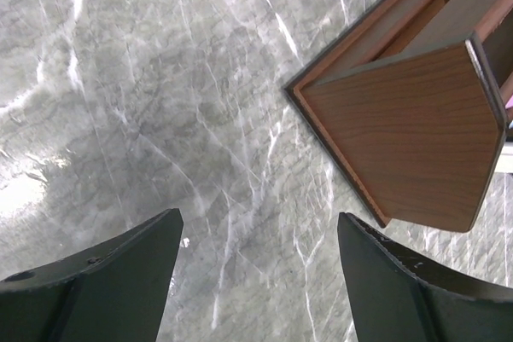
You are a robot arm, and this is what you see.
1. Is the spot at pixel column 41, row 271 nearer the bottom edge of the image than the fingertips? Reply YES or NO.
YES.
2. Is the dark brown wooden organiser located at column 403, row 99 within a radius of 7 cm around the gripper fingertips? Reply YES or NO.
NO.
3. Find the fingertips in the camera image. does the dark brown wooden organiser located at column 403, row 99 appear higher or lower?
Higher.
